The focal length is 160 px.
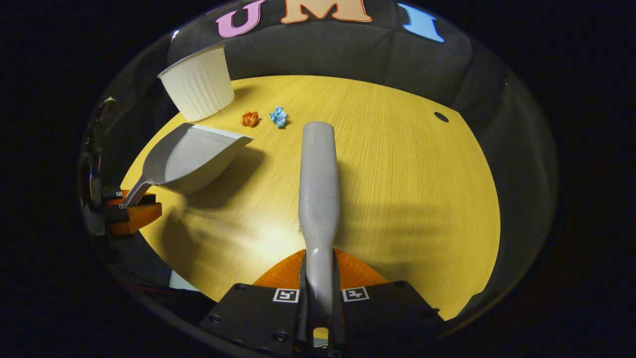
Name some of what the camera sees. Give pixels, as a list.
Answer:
- bin [198,83]
- orange ball [250,118]
- dustpan [191,156]

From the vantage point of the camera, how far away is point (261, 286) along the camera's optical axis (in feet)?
0.250

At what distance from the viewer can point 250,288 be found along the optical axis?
6.6 cm

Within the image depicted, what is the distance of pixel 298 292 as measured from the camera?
2.71 inches

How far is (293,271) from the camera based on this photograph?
9.8 cm

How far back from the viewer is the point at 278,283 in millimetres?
81

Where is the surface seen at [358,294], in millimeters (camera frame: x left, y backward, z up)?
(-21, -64, -68)

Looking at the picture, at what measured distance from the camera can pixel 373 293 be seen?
0.062 metres

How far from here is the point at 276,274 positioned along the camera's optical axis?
0.092 m

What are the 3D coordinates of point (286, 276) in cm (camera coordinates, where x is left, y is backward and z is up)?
(2.2, -9.1, -7.3)

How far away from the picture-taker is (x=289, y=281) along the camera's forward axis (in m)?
0.085
